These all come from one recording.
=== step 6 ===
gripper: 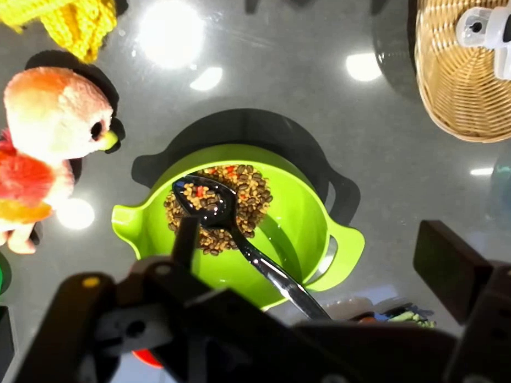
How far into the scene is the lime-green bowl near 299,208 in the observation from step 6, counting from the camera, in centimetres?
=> 44.1
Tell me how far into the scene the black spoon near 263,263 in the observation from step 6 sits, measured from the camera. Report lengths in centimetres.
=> 40.9
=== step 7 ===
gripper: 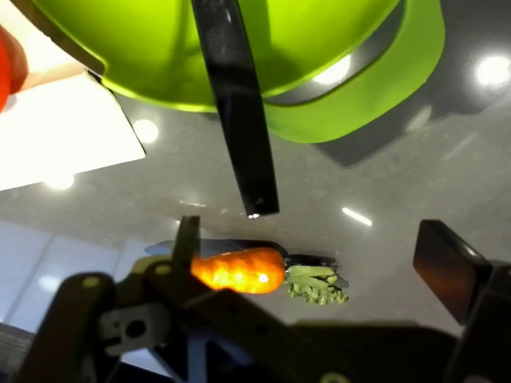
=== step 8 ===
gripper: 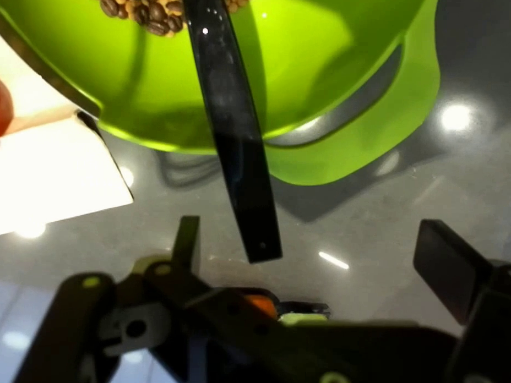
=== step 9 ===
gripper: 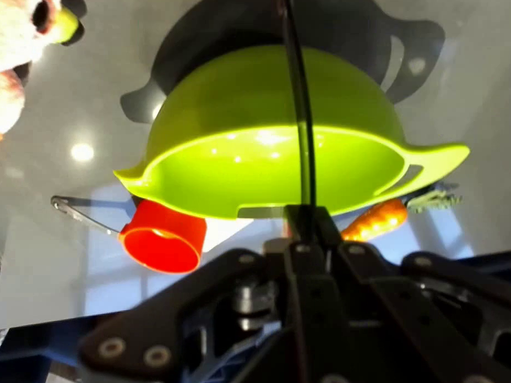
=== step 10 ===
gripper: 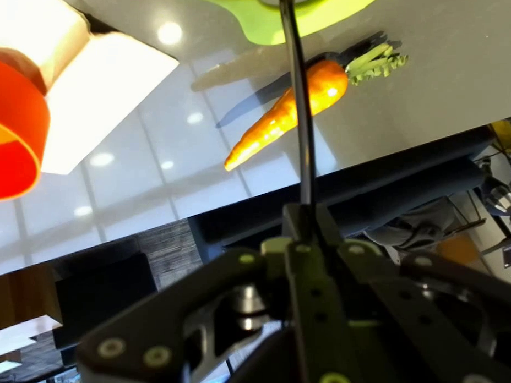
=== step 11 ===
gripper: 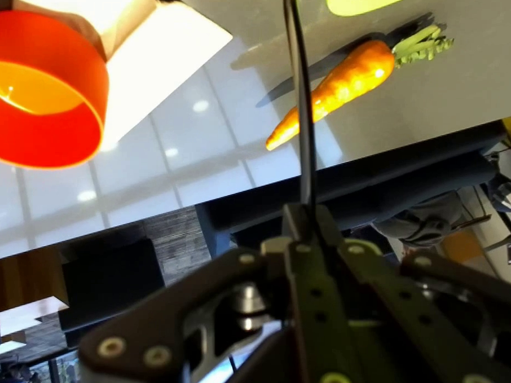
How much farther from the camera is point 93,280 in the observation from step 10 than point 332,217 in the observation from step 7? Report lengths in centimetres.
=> 244.9
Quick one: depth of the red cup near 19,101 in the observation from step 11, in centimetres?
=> 26.7
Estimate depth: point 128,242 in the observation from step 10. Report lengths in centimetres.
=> 305.6
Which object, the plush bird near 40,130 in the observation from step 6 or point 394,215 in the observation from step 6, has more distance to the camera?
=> point 394,215 in the observation from step 6
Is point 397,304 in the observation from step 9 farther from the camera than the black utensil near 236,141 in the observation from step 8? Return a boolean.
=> False
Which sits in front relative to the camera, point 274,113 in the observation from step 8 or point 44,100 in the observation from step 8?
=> point 274,113 in the observation from step 8
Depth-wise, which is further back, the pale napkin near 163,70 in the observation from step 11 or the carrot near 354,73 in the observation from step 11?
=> carrot
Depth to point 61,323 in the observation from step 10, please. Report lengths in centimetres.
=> 242.6
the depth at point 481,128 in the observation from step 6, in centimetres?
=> 38.5
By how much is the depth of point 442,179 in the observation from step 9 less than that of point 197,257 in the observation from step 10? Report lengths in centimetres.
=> 360.3
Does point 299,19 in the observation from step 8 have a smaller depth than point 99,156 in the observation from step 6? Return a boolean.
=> True
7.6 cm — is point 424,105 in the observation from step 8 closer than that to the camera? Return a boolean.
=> False
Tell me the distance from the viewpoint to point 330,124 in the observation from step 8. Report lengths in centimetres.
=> 27.8
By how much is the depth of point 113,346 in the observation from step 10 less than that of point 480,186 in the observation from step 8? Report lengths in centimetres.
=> 22.9
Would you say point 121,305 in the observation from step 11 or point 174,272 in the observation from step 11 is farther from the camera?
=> point 174,272 in the observation from step 11
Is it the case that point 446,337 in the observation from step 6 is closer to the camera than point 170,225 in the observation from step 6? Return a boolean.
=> True
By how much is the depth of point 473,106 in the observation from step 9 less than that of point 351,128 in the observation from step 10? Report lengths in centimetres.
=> 14.0
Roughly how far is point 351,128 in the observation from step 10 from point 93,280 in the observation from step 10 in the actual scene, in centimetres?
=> 268.6
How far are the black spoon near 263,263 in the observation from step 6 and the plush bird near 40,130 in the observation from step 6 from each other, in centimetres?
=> 23.9
